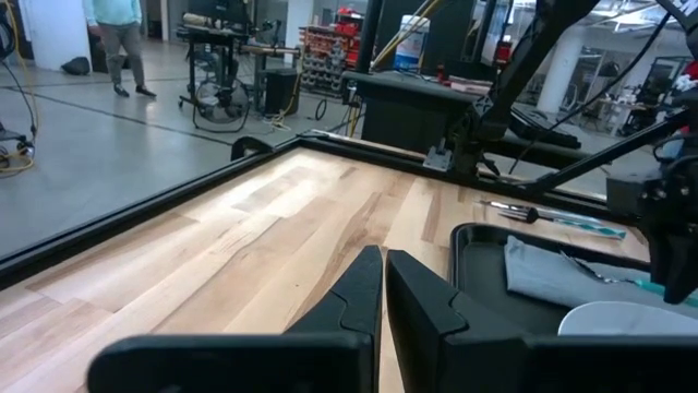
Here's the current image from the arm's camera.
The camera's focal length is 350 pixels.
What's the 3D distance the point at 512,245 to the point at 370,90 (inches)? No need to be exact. 35 in.
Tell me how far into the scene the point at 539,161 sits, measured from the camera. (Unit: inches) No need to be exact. 38 in.
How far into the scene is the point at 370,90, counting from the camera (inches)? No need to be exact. 49 in.
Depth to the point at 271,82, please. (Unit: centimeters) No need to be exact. 382 cm.
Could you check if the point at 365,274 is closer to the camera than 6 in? Yes.
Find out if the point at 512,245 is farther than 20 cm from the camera Yes.
